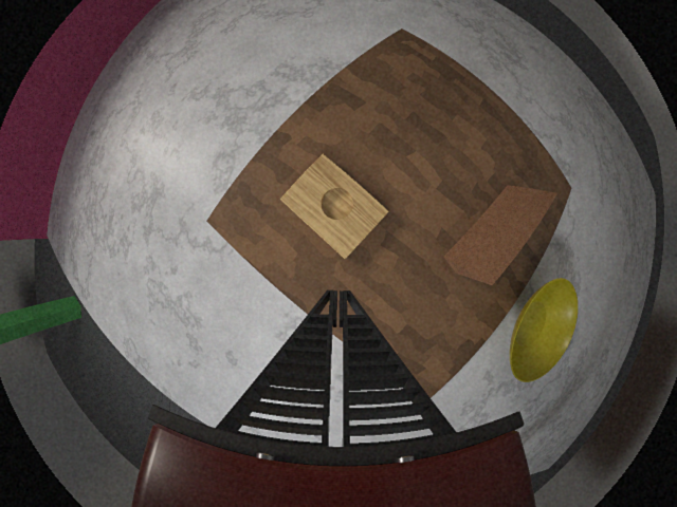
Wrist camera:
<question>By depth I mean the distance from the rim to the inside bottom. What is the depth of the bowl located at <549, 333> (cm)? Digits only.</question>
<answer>3.7</answer>
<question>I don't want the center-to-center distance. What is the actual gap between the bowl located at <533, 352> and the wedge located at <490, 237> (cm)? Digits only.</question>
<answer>7.4</answer>
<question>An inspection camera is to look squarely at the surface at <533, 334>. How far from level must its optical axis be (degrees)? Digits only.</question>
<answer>88</answer>
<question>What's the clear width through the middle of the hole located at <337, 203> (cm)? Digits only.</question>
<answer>3.1</answer>
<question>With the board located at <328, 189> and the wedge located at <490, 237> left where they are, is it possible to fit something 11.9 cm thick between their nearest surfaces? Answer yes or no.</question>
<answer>no</answer>
